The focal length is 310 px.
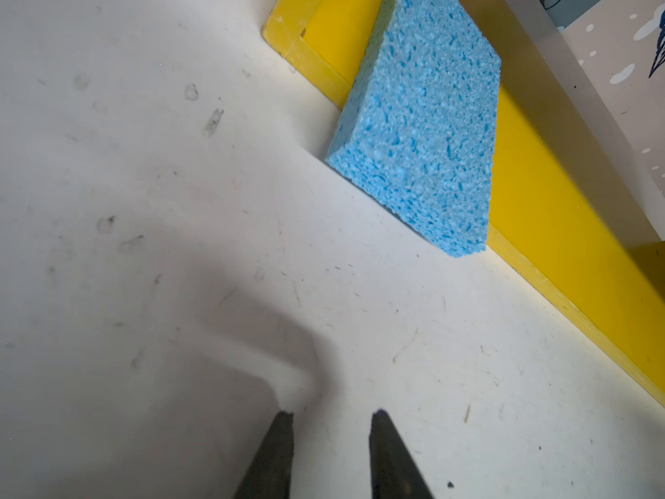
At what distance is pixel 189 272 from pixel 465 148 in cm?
12.3

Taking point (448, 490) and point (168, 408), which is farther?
point (448, 490)

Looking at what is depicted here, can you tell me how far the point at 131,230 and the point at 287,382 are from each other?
0.063 metres

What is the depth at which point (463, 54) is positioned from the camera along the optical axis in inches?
6.21

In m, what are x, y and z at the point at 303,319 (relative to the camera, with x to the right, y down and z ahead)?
(-0.010, 0.023, 0.110)

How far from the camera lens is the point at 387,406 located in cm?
12.4

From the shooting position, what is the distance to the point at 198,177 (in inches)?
3.88

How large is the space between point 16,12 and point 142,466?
113 mm

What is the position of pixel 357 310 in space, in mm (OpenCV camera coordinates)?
(10, 22, 124)

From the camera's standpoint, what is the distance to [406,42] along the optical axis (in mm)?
130

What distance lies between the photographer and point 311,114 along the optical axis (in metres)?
0.130

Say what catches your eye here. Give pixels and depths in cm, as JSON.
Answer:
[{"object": "light-blue sponge", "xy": [422, 126], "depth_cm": 12.6}]

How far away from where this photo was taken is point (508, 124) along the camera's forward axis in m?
0.207

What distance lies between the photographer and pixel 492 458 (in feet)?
0.503

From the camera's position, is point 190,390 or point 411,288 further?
point 411,288

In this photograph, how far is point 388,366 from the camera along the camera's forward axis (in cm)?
12.8

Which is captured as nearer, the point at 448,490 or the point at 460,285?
the point at 448,490

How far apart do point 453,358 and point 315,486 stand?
0.083 meters
